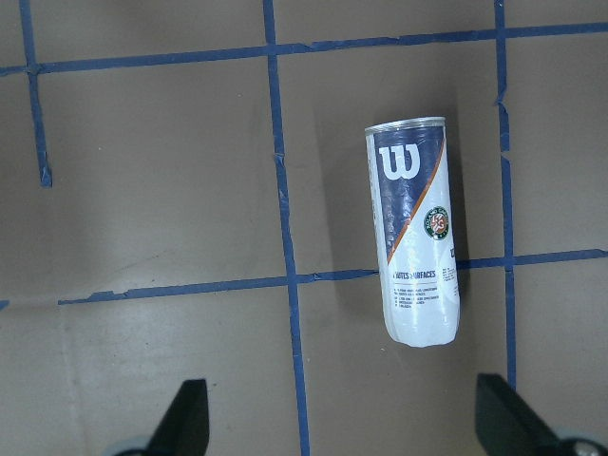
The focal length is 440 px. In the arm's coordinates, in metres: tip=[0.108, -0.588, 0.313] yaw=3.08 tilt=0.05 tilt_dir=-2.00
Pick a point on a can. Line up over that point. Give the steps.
Can: pixel (406, 149)
Where the gripper would land: (312, 269)
Gap right in the image ≈ 0.084 m
Gap up in the image ≈ 0.118 m
Image right, in the arm's axes = (cos(yaw), sin(yaw)) = (cos(3.08), sin(3.08)) = (-0.998, 0.062)
Image up, in the arm's axes = (-sin(yaw), cos(yaw)) = (-0.062, -0.998)
Move = gap right × image right + gap up × image up = 0.084 × (-0.998, 0.062) + 0.118 × (-0.062, -0.998) = (-0.091, -0.113) m
Target = tip + move = (0.108, -0.588) + (-0.091, -0.113) = (0.017, -0.701) m
Length of the move = √((-0.091)² + (-0.113)²) = 0.145 m
Lined up already (within 0.02 m)? 0.145 ≥ 0.02, so no
